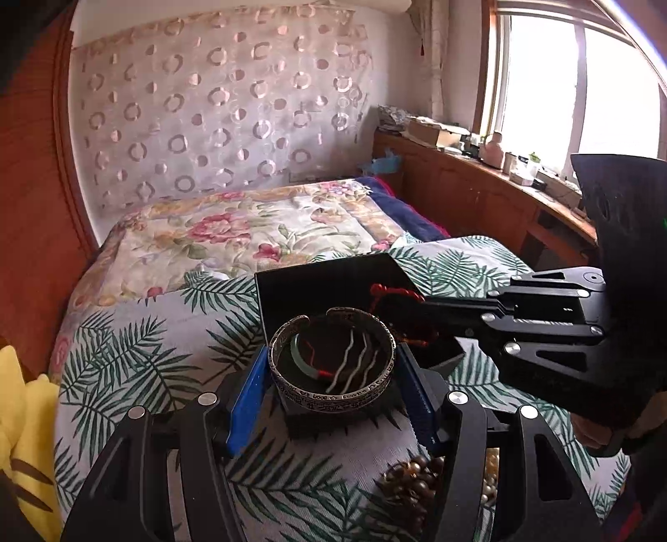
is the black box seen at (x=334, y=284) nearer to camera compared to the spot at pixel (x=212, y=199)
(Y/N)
Y

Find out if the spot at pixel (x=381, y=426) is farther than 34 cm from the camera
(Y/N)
N

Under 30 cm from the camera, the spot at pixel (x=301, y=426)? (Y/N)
Y

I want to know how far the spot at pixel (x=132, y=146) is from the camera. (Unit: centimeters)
120.5 cm

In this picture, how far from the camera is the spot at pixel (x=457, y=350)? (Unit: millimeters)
162 mm

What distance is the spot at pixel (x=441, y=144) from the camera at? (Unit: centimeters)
141.7 cm

